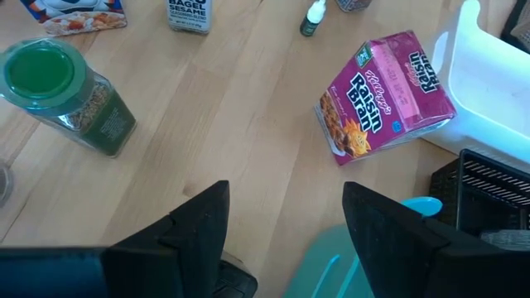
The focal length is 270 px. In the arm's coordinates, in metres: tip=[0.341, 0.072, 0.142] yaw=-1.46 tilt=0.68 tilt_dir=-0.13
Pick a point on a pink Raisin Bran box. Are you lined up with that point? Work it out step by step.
Pink Raisin Bran box: pixel (385, 104)
Spot straight below the gripper: (243, 214)
Offset right in the image ≈ 0.084 m
Offset up in the image ≈ 0.070 m
Image right, in the arm's axes = (cos(yaw), sin(yaw)) = (cos(-1.46), sin(-1.46)) = (0.111, -0.994)
Image up, in the arm's axes = (-sin(yaw), cos(yaw)) = (0.994, 0.111)
Move = offset right * image right + offset up * image up = 0.084 * (0.111, -0.994) + 0.070 * (0.994, 0.111) = (0.079, -0.076) m
Goal = tip + move = (0.341, 0.072) + (0.079, -0.076) = (0.420, -0.004) m
Distance to move = sqrt(0.079^2 + (-0.076)^2) = 0.110 m
Lined up (within 0.02 m)? 0.110 >= 0.02, so no
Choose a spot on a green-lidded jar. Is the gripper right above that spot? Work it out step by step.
Green-lidded jar: pixel (50, 84)
Spot straight below the gripper: (243, 214)
Offset right in the image ≈ -0.123 m
Offset up in the image ≈ 0.063 m
Image right, in the arm's axes = (cos(yaw), sin(yaw)) = (cos(-1.46), sin(-1.46)) = (0.111, -0.994)
Image up, in the arm's axes = (-sin(yaw), cos(yaw)) = (0.994, 0.111)
Move = offset right * image right + offset up * image up = -0.123 * (0.111, -0.994) + 0.063 * (0.994, 0.111) = (0.049, 0.129) m
Goal = tip + move = (0.341, 0.072) + (0.049, 0.129) = (0.390, 0.201) m
Distance to move = sqrt(0.049^2 + 0.129^2) = 0.138 m
Lined up (within 0.02 m)? 0.138 >= 0.02, so no
